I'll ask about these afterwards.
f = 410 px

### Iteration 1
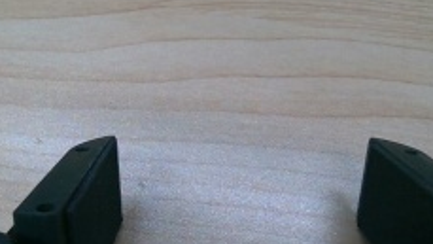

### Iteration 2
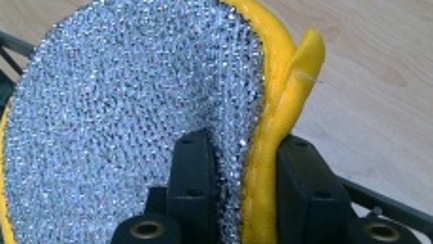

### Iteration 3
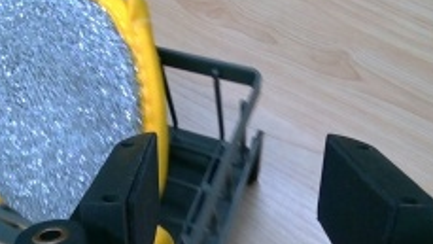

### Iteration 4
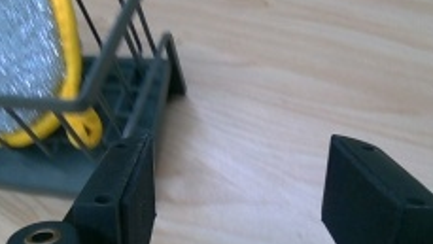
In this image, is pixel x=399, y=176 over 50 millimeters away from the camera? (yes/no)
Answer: Yes
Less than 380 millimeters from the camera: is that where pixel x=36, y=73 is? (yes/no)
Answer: Yes
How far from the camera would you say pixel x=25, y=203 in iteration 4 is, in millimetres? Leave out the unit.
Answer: 262
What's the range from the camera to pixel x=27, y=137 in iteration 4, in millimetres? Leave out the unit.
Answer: 222
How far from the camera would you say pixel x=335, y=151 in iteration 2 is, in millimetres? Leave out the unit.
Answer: 235
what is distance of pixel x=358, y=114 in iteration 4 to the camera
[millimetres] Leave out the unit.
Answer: 265
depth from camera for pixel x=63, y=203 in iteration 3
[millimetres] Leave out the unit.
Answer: 173
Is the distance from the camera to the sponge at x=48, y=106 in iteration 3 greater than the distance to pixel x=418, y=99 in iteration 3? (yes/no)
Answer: No
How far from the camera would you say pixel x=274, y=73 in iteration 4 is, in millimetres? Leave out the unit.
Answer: 297
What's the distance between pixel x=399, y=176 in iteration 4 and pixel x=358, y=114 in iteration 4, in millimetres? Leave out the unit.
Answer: 190
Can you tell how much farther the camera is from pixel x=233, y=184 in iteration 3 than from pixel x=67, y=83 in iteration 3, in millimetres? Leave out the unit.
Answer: 50
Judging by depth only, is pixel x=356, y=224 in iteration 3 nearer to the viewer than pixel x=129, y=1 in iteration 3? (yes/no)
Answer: Yes
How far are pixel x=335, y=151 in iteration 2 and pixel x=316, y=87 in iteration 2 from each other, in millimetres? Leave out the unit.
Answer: 44
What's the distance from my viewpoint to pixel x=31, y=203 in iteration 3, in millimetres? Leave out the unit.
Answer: 178
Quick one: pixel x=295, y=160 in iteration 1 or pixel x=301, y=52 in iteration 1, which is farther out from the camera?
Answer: pixel x=301, y=52 in iteration 1
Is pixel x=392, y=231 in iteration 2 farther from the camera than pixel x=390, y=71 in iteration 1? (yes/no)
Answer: No
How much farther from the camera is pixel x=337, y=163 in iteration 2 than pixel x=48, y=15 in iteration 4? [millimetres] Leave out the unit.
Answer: 33
